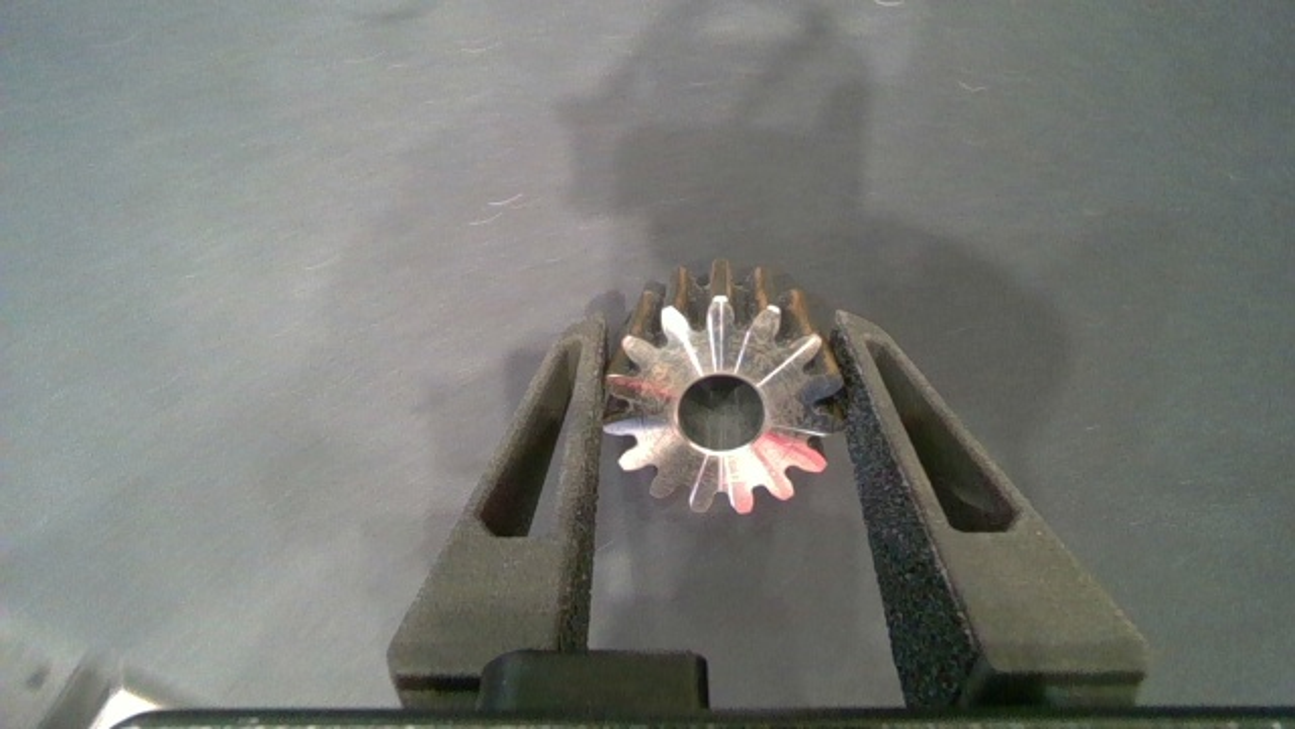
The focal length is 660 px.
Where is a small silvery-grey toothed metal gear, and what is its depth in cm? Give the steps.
Pixel: (721, 393)
Edges: (693, 509), (755, 272)
Size in the image = sqrt((755 - 693)^2 + (509 - 272)^2) = 245 px
True size ≈ 4.6 cm
Distance from the camera = focal length * true size / size in the image = 660 * 4.6 / 245 = 12.4 cm
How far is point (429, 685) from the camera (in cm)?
6.3
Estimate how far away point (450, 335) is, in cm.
15.3
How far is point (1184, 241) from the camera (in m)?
0.131
